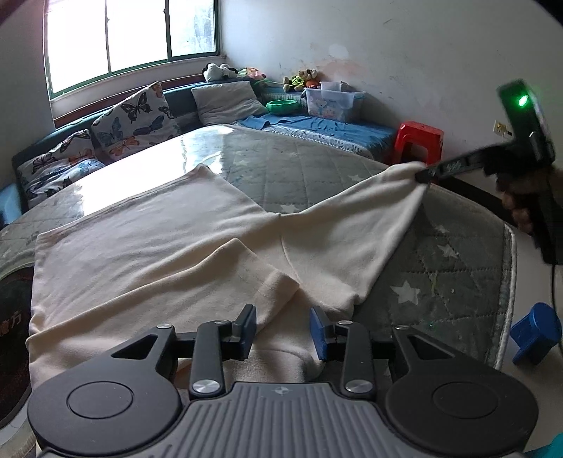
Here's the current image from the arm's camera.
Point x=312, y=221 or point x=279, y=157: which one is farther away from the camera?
point x=279, y=157

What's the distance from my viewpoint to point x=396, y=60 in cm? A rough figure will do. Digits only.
148

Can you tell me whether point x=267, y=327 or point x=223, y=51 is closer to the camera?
point x=267, y=327

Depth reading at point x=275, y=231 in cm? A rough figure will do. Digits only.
25

